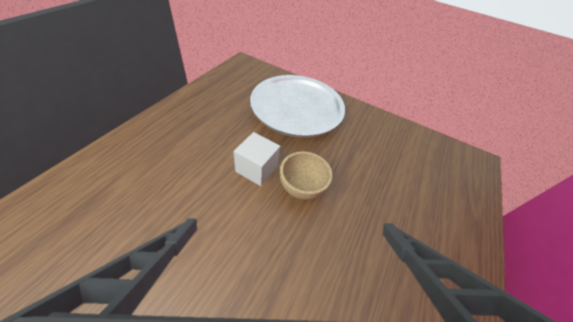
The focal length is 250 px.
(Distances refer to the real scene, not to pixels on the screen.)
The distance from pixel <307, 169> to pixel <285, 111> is 16 centimeters.
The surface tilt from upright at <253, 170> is 0 degrees.
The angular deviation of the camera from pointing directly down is 40 degrees.
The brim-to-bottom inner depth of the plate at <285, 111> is 2 centimeters.
